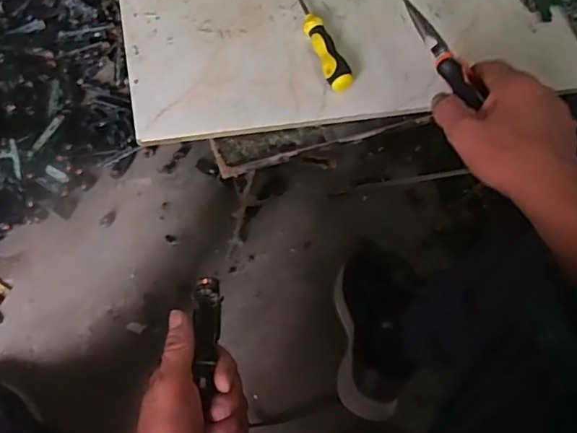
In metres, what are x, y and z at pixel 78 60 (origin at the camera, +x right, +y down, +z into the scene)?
(-0.384, -0.284, 0.947)

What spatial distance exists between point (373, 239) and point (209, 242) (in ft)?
0.875

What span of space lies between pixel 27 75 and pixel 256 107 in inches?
24.31

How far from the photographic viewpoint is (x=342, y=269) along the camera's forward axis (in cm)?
86.9

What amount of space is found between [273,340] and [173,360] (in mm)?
482

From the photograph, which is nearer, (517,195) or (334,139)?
(517,195)

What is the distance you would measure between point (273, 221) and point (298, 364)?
234 millimetres

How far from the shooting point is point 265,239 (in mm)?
893

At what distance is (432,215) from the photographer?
949 millimetres

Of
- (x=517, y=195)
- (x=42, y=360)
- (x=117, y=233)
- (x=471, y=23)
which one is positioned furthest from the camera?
(x=117, y=233)

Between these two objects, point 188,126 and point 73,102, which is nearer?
point 188,126

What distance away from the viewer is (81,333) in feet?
2.576

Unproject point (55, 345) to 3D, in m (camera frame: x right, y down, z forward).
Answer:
(-0.346, 0.192, 0.774)

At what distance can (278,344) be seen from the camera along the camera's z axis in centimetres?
82.8

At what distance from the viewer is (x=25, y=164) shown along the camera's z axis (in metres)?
0.826

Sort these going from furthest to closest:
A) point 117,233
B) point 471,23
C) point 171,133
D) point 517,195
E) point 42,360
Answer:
1. point 117,233
2. point 42,360
3. point 471,23
4. point 171,133
5. point 517,195

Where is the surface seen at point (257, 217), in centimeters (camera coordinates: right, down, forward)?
(-5.3, 0.2, 90.3)

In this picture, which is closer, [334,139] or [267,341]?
[334,139]

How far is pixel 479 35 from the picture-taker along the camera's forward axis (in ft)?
1.776

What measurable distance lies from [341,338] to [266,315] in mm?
118

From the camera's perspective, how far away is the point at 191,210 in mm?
894

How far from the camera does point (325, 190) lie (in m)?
0.946

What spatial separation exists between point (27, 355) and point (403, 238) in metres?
0.604
